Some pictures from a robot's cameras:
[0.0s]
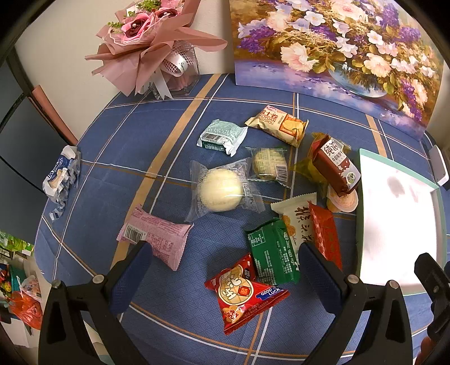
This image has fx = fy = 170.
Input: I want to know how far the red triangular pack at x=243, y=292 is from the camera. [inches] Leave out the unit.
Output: 5.8
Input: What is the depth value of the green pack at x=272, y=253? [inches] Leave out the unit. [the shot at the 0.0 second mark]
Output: 6.9
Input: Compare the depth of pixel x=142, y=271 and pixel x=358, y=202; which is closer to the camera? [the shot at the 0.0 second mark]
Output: pixel x=142, y=271
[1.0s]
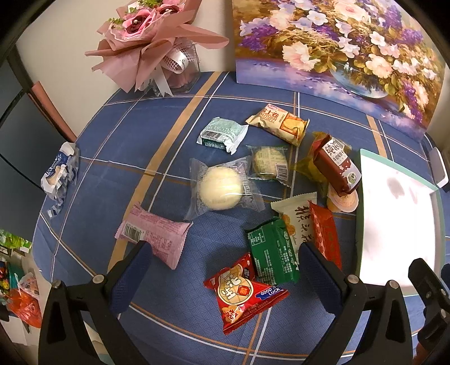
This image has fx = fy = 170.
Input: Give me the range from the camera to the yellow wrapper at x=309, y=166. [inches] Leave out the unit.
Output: 8.8
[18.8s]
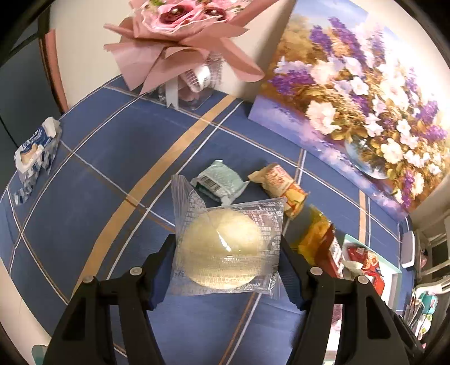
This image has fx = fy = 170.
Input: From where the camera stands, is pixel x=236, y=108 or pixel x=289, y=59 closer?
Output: pixel x=289, y=59
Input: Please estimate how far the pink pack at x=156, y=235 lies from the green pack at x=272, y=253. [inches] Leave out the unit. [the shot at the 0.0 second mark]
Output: 5.5
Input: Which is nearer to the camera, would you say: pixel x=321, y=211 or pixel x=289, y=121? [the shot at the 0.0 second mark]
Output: pixel x=321, y=211
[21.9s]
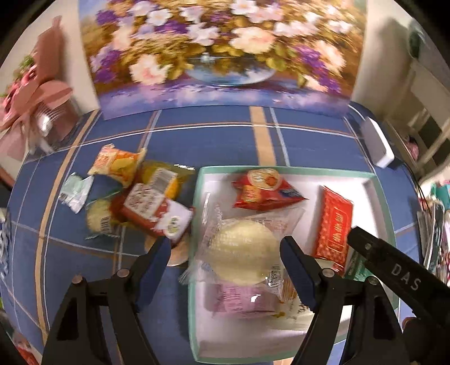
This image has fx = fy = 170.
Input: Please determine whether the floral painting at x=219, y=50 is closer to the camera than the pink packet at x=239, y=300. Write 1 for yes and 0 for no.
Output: 0
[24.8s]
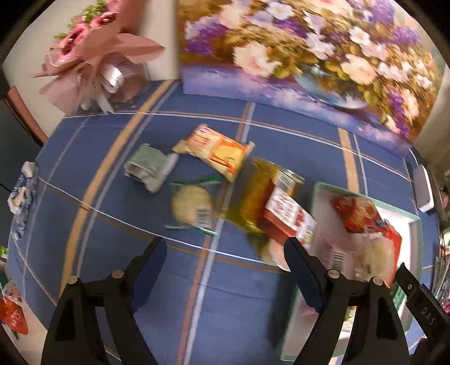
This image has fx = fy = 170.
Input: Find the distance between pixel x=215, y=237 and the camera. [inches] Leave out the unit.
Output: 8.3
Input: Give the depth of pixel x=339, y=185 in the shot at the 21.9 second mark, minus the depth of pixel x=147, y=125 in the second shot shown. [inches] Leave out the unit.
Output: -4.6
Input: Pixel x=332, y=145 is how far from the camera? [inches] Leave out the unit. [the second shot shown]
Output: 7.2
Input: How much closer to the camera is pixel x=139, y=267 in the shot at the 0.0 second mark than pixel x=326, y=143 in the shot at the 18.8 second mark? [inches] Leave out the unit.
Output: 10.0
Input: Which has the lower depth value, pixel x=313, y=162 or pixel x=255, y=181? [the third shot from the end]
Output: pixel x=255, y=181
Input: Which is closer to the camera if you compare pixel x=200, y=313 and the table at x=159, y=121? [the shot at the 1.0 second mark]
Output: pixel x=200, y=313
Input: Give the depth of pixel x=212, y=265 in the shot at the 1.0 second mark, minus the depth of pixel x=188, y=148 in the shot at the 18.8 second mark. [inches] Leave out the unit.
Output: -4.1
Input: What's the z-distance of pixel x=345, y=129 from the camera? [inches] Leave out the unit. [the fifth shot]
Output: 11.5
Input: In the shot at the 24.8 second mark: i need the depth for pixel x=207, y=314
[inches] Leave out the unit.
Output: 6.6
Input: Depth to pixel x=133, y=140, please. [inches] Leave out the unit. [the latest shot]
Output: 11.3
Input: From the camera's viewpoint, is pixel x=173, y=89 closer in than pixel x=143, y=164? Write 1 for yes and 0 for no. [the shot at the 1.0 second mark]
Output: 0
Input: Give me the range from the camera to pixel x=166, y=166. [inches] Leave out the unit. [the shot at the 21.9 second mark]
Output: 8.6
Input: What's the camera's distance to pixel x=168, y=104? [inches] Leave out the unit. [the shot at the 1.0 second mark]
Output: 14.7
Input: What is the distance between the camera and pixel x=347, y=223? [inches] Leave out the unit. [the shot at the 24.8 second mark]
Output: 6.7
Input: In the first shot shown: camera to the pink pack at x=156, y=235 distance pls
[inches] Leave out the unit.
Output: 7.8
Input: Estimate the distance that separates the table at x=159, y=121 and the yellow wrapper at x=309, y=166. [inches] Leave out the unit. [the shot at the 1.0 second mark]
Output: 12.5
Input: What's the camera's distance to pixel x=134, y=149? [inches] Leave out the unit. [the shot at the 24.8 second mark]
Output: 10.8
